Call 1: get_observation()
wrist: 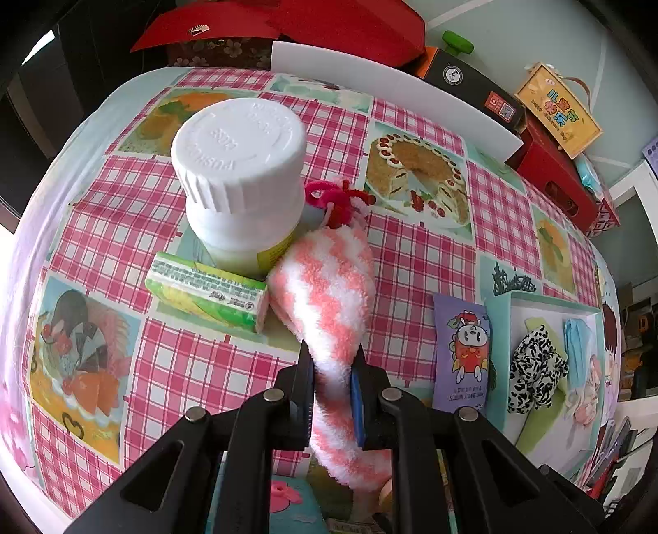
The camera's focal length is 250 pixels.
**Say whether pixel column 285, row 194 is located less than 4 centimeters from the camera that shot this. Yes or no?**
no

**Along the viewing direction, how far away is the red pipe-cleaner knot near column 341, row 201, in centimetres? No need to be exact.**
16

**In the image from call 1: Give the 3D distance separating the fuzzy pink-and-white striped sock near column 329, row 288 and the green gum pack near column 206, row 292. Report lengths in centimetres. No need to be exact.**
6

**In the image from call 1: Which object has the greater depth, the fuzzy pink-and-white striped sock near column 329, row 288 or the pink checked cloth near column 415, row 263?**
pink checked cloth

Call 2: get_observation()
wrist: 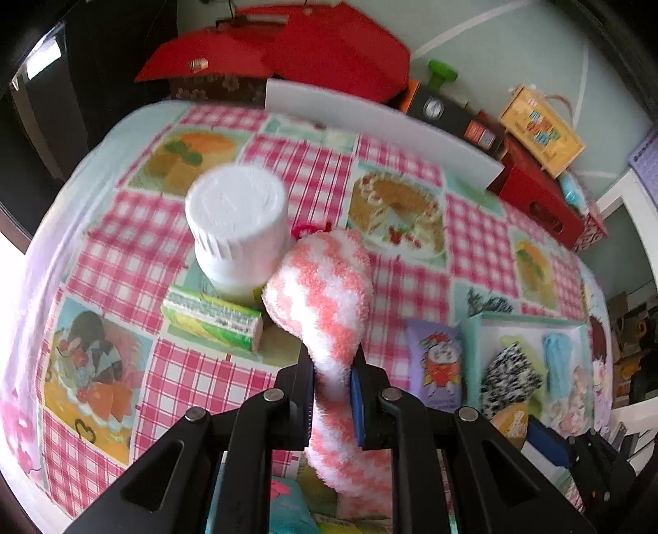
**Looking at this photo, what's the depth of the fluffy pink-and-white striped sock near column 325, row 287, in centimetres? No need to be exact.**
11

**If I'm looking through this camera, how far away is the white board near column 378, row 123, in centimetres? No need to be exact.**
31

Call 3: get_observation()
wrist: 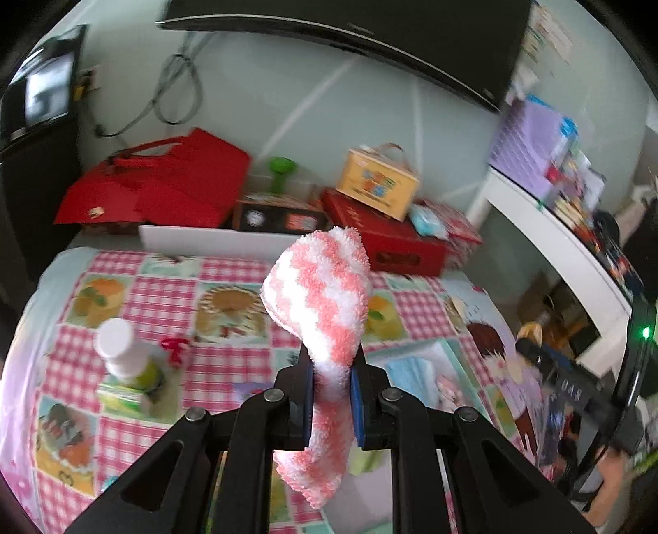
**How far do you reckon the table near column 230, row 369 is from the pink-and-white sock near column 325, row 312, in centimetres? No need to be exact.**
26

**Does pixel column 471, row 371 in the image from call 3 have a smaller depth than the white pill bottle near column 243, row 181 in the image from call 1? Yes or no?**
no

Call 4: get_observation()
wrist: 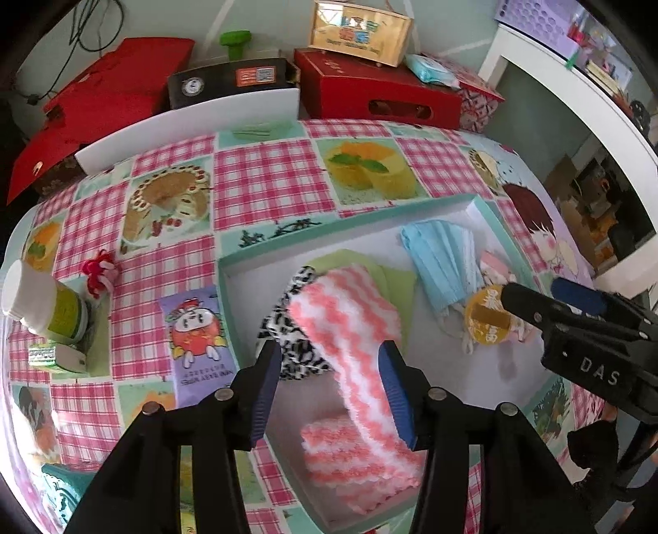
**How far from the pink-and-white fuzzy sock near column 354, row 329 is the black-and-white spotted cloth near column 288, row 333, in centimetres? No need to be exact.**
4

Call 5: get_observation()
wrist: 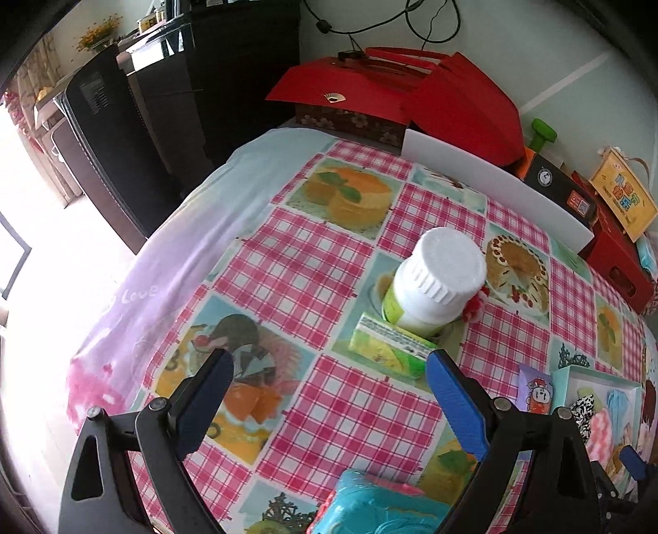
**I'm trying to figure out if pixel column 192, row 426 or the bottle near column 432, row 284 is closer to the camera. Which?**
pixel column 192, row 426

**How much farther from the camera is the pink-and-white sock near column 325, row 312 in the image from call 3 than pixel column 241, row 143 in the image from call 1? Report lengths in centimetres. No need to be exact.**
3

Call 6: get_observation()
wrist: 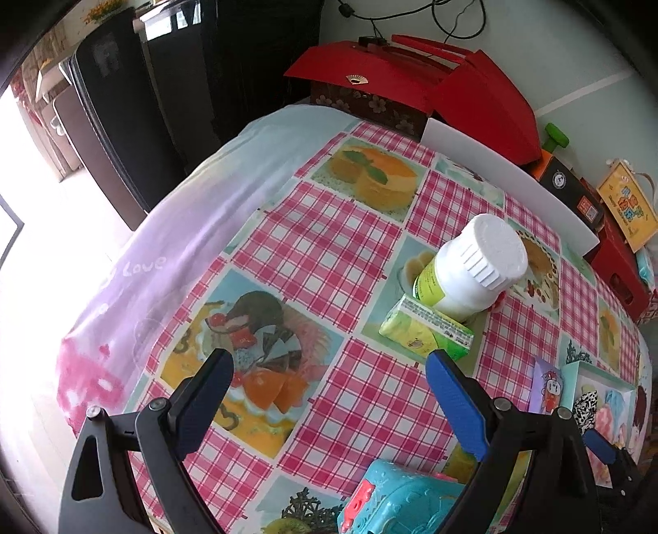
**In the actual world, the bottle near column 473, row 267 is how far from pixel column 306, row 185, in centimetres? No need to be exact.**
19

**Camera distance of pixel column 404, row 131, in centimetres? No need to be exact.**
47

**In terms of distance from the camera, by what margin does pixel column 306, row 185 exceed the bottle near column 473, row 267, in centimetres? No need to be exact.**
13

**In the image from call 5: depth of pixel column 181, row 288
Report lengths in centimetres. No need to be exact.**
23

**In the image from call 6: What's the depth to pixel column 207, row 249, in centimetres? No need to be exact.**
21

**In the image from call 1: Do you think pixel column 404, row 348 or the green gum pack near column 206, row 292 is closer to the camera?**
green gum pack near column 206, row 292

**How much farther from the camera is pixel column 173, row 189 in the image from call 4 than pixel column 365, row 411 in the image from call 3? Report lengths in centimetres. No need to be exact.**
16

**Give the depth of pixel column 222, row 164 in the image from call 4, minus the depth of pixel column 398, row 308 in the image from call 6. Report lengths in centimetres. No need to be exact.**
9

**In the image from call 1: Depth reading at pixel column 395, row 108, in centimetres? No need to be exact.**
24

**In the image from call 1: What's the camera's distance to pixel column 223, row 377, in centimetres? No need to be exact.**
14

